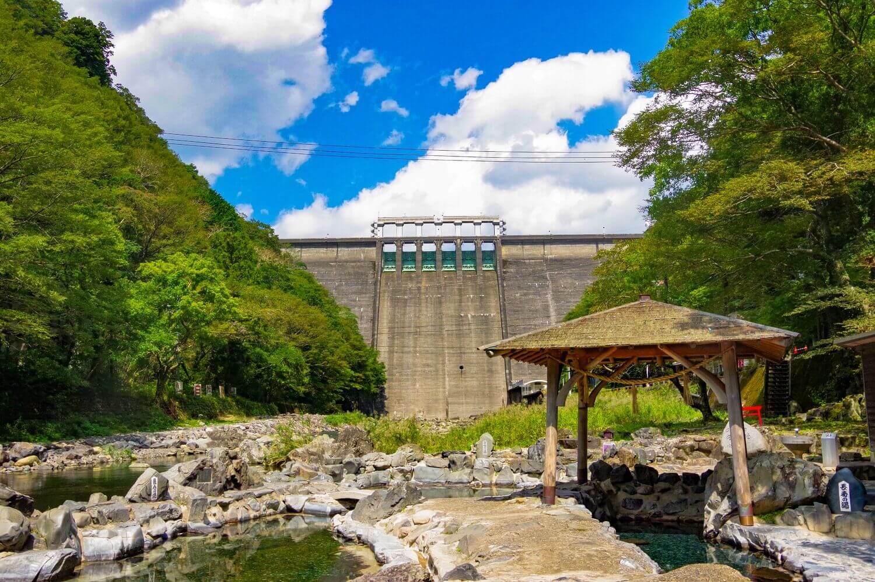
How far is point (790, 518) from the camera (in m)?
9.16
